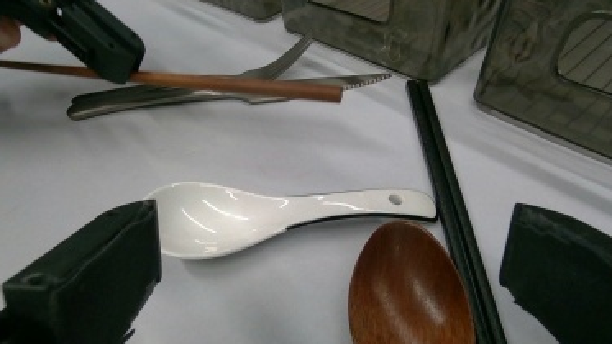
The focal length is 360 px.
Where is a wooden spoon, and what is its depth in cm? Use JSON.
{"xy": [411, 318], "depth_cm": 12.6}
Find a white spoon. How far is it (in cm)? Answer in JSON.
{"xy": [217, 218], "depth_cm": 16.3}
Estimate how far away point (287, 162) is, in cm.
19.9
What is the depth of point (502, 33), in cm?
17.3
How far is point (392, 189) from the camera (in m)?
0.162
